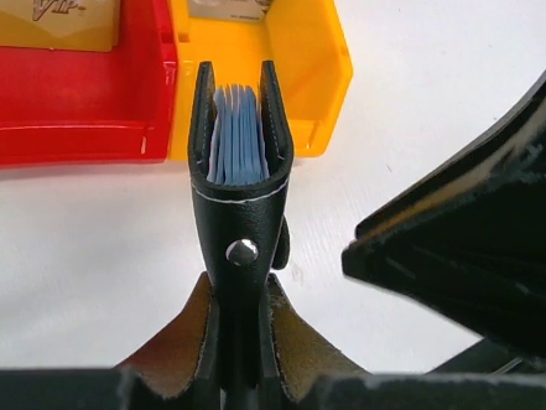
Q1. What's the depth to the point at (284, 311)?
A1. 10.9 cm

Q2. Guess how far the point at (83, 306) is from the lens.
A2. 29.3 cm

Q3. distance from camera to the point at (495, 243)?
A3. 15.0 cm

